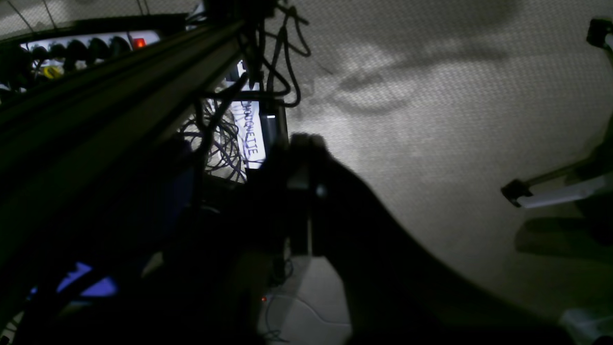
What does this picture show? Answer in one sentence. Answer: It shows a dim, cluttered space with tangled dark cables and equipment on the left beside a pale, textured surface.
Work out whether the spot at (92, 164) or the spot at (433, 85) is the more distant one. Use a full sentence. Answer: Of the spot at (92, 164) and the spot at (433, 85), the one farther from the camera is the spot at (433, 85).
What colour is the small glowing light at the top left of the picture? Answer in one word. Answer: Red
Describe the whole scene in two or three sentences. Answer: The scene is dimly lit, with a large dark shape in the lower middle and a long dark edge running diagonally across the left. Loose black cables hang near the top and tangle around equipment on the left, where a white label with handwriting can be seen. A pale grey textured surface fills much of the rest, with a light-coloured bar with a dark end reaching in from the right.
